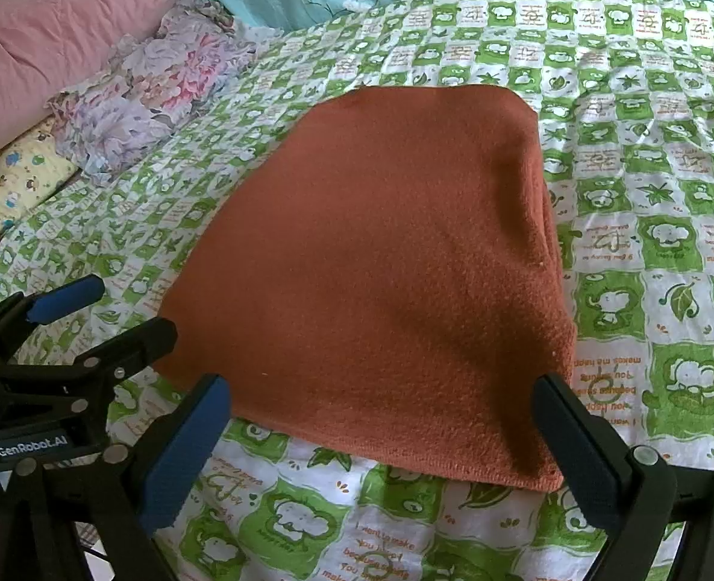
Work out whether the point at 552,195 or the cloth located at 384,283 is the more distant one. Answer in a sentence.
Between the point at 552,195 and the cloth located at 384,283, the more distant from the lens is the point at 552,195.
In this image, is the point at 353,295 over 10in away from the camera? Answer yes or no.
no
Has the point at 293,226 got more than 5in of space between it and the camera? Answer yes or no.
yes
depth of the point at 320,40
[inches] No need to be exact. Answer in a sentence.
Seen from the camera, the point at 320,40 lies at a depth of 20in.
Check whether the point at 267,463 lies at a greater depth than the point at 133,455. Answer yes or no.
yes
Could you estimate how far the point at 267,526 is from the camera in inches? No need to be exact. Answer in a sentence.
The range from the camera to the point at 267,526 is 6in.
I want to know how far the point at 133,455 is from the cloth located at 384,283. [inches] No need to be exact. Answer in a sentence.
Measured point to point, the point at 133,455 and the cloth located at 384,283 are 5in apart.
